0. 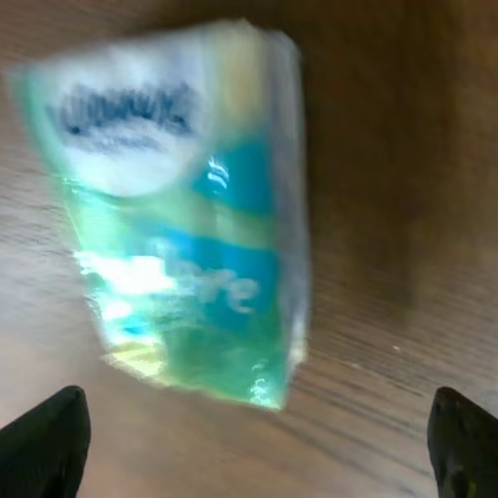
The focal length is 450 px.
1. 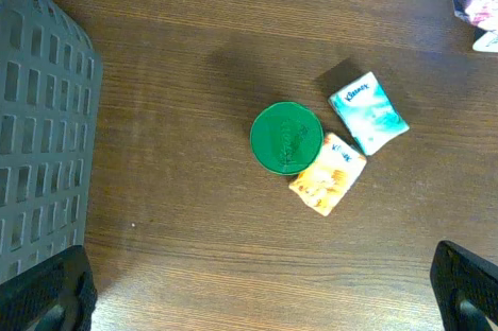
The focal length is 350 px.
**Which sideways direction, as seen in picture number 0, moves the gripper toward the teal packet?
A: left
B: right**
A

